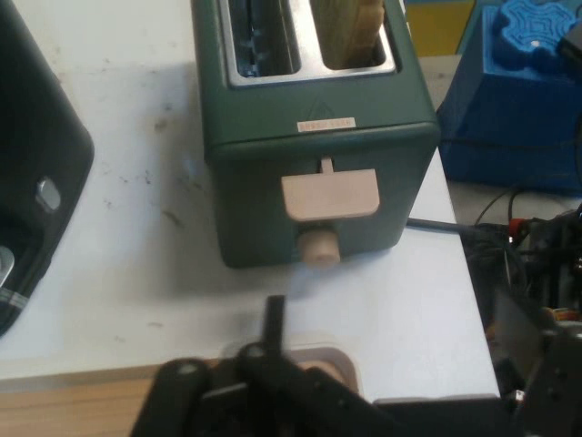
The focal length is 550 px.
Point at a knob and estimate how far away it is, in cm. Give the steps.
Pixel: (318, 245)
Edge pixels: (298, 251), (338, 244)
Span in pixels = √((338 − 298)² + (251 − 244)²) = 41 px
Actual span ≈ 2.6 cm
Distance = focal length × actual span ÷ span in pixels = 550 × 2.6 ÷ 41 = 34.9 cm
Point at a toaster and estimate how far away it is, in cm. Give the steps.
Pixel: (272, 173)
Edge pixels: (202, 135), (434, 115)
Span in pixels = √((434 − 202)² + (135 − 115)²) = 233 px
Actual span ≈ 12.3 cm
Distance = focal length × actual span ÷ span in pixels = 550 × 12.3 ÷ 233 = 29.0 cm
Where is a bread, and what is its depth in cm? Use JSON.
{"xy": [350, 27], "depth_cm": 31.9}
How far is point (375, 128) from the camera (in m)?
0.288
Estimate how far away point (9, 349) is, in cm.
38.0
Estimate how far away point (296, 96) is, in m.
0.294
